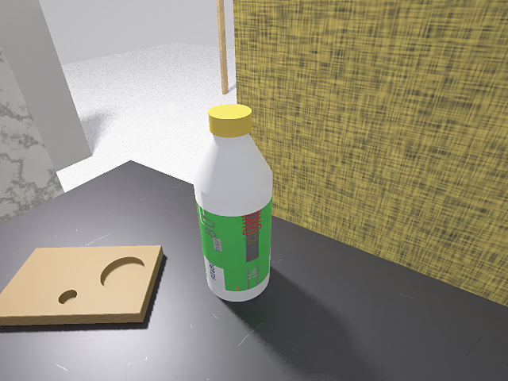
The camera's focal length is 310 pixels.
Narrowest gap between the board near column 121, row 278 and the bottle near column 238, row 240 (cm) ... 5.0
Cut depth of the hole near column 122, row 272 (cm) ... 0.6
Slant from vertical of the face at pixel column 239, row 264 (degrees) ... 0
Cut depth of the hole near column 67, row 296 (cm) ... 0.7
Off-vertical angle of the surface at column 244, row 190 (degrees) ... 28
